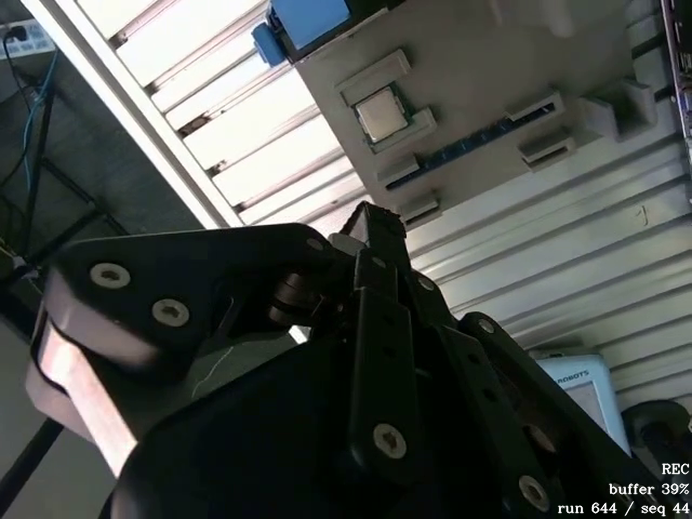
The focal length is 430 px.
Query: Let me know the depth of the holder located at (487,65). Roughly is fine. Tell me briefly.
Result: Looks like 315mm.
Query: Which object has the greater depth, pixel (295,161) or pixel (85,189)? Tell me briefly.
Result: Pixel (85,189), by depth.
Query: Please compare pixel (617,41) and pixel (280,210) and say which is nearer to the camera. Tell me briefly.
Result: Pixel (617,41).
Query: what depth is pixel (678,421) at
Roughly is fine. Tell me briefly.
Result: Roughly 499mm.
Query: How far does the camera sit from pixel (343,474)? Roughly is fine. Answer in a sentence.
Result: I'd say 63mm.
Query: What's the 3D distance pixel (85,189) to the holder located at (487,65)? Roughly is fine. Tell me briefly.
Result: roughly 1328mm
